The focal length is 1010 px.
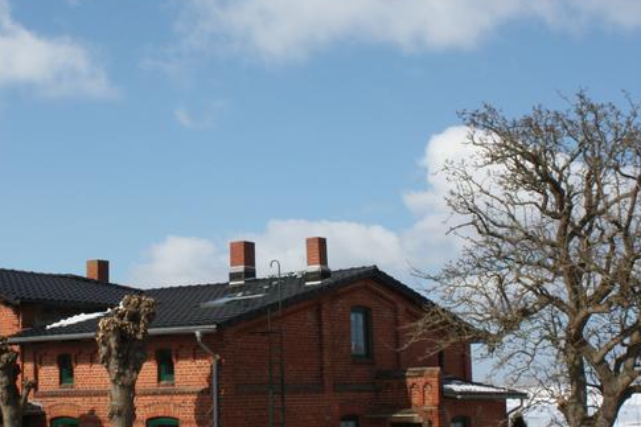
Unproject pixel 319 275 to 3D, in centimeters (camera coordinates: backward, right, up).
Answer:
(-2720, -6, -167)

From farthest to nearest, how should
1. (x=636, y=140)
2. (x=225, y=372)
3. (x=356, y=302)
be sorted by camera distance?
1. (x=356, y=302)
2. (x=225, y=372)
3. (x=636, y=140)

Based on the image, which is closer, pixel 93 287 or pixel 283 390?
pixel 283 390

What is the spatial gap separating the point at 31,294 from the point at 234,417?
753 centimetres

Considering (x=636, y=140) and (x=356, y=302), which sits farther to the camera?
(x=356, y=302)

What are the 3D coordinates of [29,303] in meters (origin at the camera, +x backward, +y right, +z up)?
(-26.14, -7.71, -2.40)

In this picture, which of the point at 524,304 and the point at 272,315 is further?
the point at 272,315

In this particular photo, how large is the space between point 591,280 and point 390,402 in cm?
1100

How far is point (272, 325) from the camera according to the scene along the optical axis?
2427cm

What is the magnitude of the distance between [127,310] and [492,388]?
13013mm

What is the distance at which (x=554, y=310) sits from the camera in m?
17.9

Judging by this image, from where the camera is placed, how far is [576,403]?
1788cm

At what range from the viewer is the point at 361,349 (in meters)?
27.5

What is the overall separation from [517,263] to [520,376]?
6.71ft

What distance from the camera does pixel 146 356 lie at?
893 inches

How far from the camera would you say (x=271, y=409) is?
23.6 meters

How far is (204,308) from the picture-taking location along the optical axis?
80.4 ft

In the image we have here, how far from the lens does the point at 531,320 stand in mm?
17952

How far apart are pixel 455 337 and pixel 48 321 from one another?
12748 millimetres

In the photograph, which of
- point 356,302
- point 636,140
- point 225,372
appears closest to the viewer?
point 636,140

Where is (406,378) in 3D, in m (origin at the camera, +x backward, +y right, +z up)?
(-27.65, 2.28, -4.47)

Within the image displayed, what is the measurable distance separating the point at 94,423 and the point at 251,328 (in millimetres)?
4452

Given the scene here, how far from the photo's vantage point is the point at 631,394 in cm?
1801
